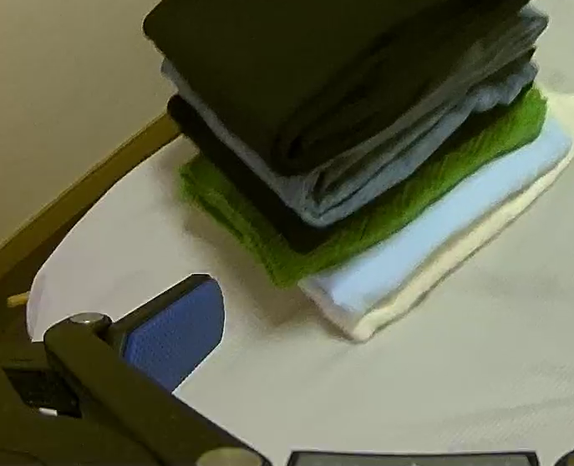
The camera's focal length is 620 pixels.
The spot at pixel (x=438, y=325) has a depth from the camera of 516 mm.
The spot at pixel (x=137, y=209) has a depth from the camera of 670 mm.
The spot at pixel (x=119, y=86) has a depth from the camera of 1558 mm.
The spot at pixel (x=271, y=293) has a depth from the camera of 565 mm.
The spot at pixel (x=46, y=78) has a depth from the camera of 1424 mm.
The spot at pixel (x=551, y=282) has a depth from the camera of 509 mm.
